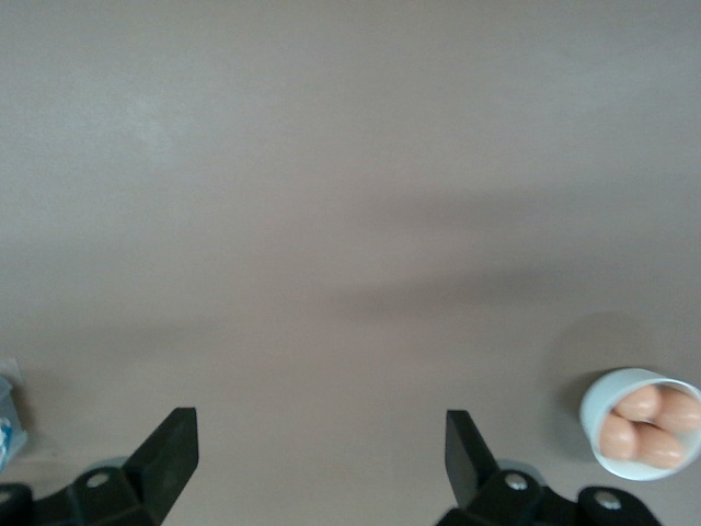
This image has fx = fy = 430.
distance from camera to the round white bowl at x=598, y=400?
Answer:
43.6cm.
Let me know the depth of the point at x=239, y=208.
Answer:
39.9cm.
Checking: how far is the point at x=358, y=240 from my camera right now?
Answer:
41.1cm.
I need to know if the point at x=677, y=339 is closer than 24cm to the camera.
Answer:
Nope.
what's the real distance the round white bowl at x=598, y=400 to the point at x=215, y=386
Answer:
40.0cm.
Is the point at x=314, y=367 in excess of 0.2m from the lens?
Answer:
Yep.
